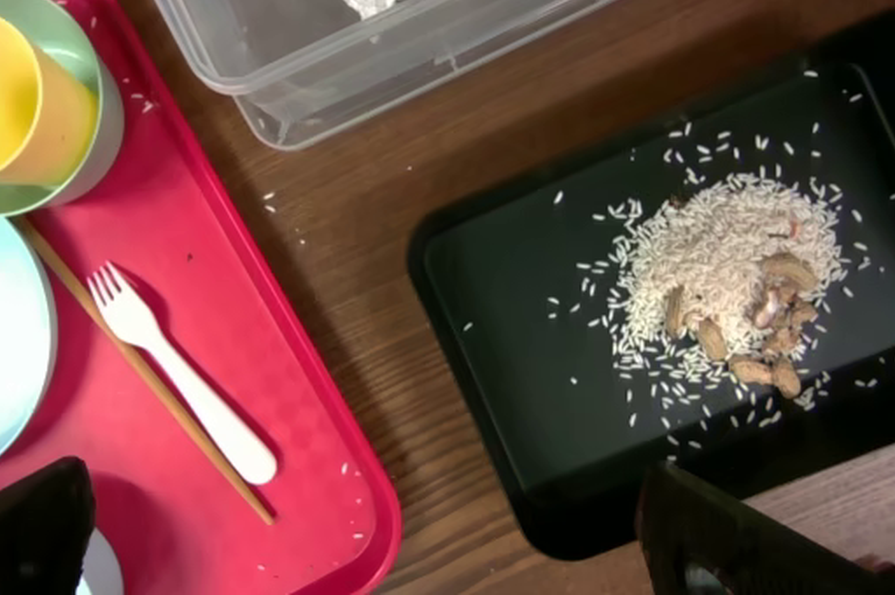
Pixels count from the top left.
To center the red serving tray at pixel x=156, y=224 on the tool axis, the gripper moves 12.2 centimetres to the left and 3.7 centimetres down.
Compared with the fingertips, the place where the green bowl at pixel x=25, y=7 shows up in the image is higher.
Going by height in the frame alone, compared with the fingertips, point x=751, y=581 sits lower.
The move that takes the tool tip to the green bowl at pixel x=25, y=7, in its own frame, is 17.5 centimetres to the left, 7.8 centimetres up and 24.6 centimetres forward.
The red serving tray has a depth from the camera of 33.0 centimetres.
